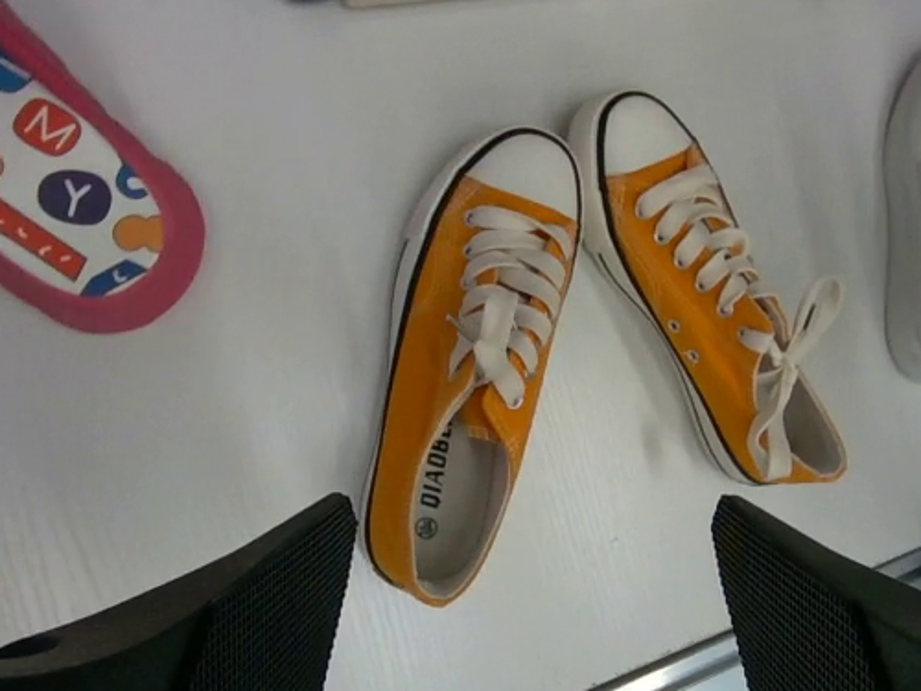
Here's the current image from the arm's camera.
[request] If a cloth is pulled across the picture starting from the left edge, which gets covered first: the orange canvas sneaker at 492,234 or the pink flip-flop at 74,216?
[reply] the pink flip-flop
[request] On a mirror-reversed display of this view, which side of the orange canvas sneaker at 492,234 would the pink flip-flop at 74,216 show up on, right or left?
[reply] right
